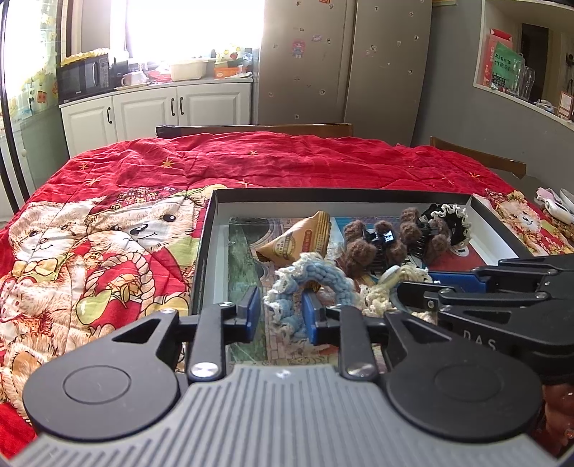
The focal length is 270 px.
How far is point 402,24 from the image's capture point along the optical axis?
1002 millimetres

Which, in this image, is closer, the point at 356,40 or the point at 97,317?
the point at 97,317

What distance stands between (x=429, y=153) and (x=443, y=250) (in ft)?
1.333

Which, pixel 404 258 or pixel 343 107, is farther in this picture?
pixel 343 107

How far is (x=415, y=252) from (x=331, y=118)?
1.210 metres

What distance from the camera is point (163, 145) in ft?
1.329

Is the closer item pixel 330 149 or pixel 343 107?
pixel 330 149

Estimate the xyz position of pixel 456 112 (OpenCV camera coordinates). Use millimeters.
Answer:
(902, -606, 1089)

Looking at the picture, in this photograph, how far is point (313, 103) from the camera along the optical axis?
1.226m

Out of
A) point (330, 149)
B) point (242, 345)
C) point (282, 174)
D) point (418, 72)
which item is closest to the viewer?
point (242, 345)

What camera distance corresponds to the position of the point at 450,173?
439mm

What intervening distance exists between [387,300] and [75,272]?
0.875 ft

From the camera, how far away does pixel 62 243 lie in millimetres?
217

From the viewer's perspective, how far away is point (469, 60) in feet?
2.939

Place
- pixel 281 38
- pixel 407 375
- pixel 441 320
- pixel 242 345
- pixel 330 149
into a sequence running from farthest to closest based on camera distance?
pixel 281 38 > pixel 330 149 > pixel 242 345 > pixel 441 320 > pixel 407 375

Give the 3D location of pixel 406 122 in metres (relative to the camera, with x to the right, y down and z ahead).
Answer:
(0.705, -0.611, 1.339)

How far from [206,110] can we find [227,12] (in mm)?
863

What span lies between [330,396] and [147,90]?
1771 mm

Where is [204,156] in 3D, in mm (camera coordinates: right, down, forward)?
(-122, -110, 387)

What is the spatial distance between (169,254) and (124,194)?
143mm

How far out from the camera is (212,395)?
0.162 ft

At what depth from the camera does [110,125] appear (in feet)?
4.560

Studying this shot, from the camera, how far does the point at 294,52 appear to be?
3.483ft
